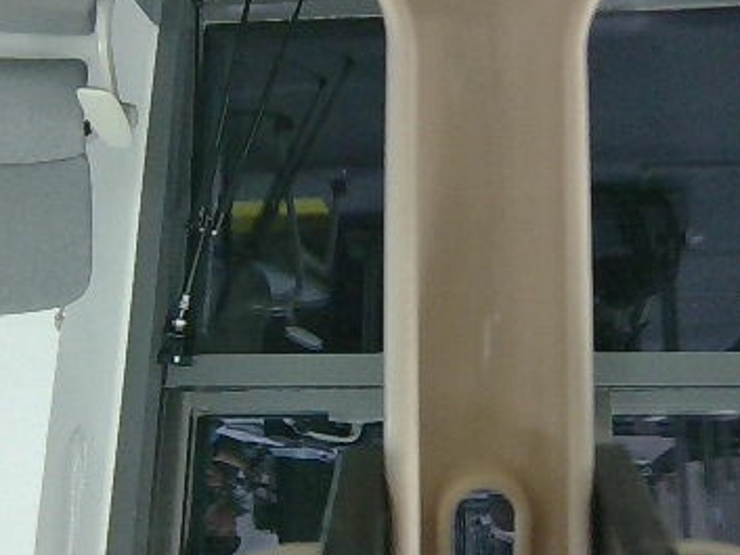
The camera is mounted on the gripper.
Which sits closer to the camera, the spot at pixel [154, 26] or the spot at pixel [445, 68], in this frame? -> The spot at pixel [445, 68].
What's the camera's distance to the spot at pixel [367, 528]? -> 12.3 cm.
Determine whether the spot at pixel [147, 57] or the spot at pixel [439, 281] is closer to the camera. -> The spot at pixel [439, 281].
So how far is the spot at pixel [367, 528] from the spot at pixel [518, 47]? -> 8.0 cm.
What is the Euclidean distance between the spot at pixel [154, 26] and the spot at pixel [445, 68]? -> 215.2 cm.
